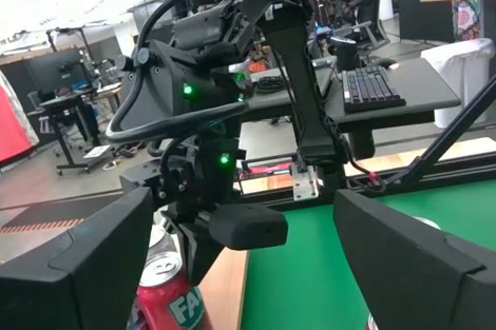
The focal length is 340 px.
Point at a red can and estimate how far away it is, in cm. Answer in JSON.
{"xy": [169, 298], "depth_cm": 34.2}
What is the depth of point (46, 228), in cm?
302.9
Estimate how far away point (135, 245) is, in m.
0.09
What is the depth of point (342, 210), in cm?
10.0
